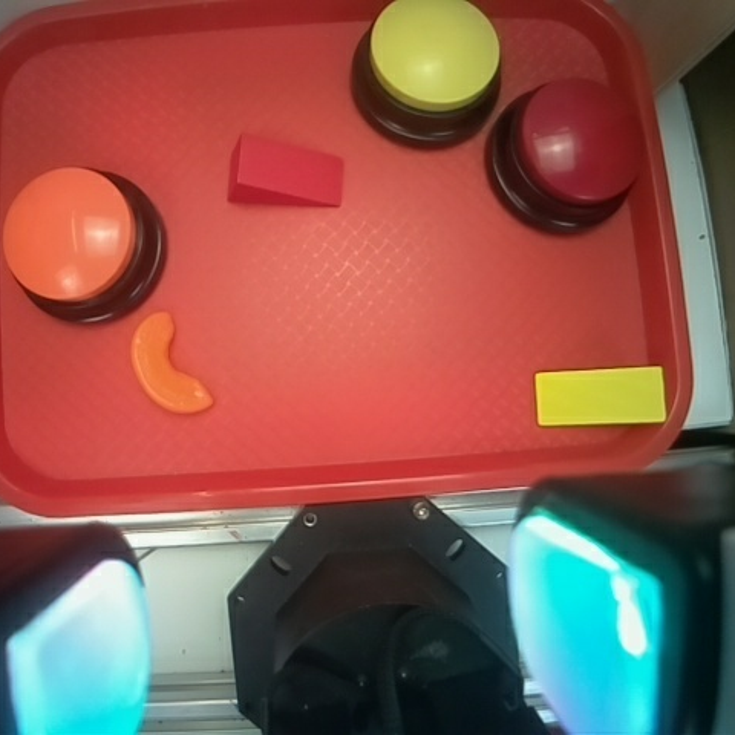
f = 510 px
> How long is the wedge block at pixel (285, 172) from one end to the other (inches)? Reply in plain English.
From one end to the other, the wedge block at pixel (285, 172) is roughly 2.5 inches.
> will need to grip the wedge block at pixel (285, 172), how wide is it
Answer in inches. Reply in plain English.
To grasp the wedge block at pixel (285, 172), the gripper must open about 1.3 inches.
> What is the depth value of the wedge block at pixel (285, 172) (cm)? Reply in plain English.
The camera sees the wedge block at pixel (285, 172) at a depth of 27.2 centimetres.
